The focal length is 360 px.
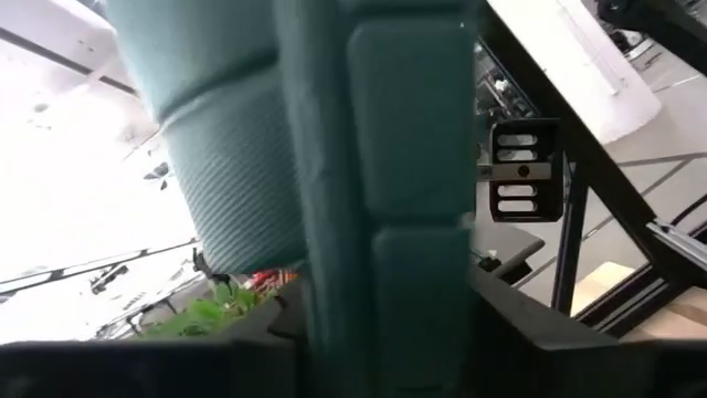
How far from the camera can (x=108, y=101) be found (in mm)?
2893

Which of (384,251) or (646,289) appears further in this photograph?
(646,289)

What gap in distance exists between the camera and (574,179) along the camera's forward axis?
0.508 m

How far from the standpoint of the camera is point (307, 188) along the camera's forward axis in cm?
6.1

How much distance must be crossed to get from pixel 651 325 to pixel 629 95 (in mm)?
3681

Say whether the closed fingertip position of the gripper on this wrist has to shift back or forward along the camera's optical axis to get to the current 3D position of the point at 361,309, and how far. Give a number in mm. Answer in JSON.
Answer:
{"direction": "back", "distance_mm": 46}

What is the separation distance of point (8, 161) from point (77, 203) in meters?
0.738

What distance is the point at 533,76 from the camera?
50.6 centimetres

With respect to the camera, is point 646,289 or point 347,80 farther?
point 646,289

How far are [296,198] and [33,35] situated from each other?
2.972 m

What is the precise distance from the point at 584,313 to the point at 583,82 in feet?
11.418

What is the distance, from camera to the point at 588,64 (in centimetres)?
325.1

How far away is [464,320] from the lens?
0.067 metres

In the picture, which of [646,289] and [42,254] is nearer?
[646,289]

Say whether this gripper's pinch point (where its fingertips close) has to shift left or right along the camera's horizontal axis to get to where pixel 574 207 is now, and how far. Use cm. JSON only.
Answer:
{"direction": "right", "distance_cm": 30.2}

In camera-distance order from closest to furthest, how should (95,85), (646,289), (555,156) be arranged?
1. (555,156)
2. (646,289)
3. (95,85)

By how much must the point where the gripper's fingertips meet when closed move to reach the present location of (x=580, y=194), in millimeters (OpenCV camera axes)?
(310, -31, 398)

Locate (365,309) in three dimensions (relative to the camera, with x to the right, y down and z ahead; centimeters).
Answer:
(0.2, 1.9, 6.4)

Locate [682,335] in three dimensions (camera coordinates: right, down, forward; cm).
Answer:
(41.1, 16.8, 44.8)

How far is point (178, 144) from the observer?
0.067m

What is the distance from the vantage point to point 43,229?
3.240m

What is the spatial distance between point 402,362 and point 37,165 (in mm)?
3889

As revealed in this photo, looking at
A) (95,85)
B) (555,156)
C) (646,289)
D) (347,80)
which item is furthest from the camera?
(95,85)

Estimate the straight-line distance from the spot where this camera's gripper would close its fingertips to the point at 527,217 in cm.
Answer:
12.1

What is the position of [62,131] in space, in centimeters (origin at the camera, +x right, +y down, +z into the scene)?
(-234.3, -56.8, 281.6)

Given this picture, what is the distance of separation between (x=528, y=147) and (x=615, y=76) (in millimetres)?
3960

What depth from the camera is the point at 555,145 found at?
195 millimetres
